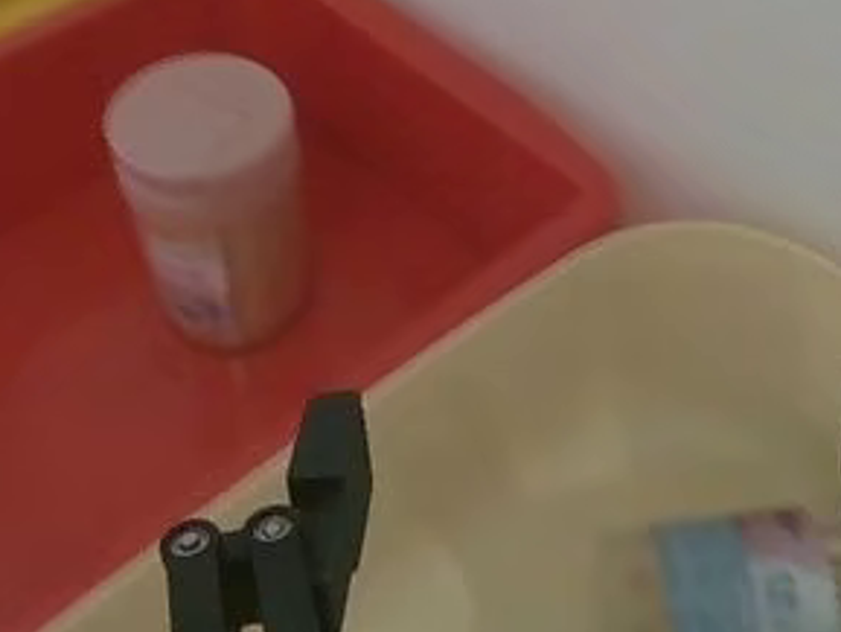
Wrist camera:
Give your best guess for how wide the pink jar at 202,123 is. roughly 0.045 metres
What's the span of the pink jar at 202,123 along its longest direction? roughly 0.088 metres
Depth of the pink jar at 202,123 from the viewer? roughly 0.306 metres
